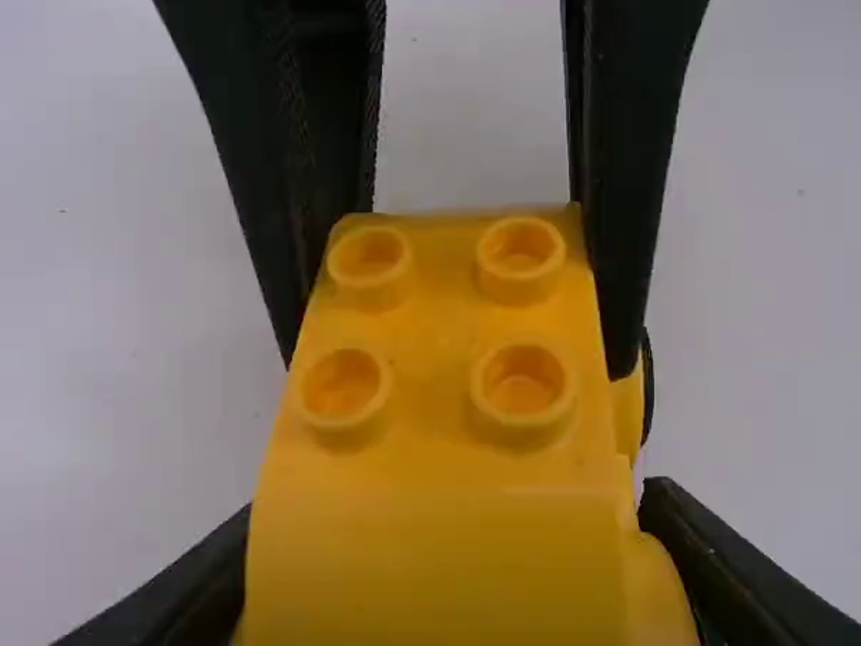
<question>For the fingers to point straight at the yellow block seen at (445, 499), how much horizontal and vertical travel is needed?
[1] 0.1 inches to the left and 1.4 inches up
[2] 0.1 inches to the left and 1.4 inches down</question>
<answer>1</answer>
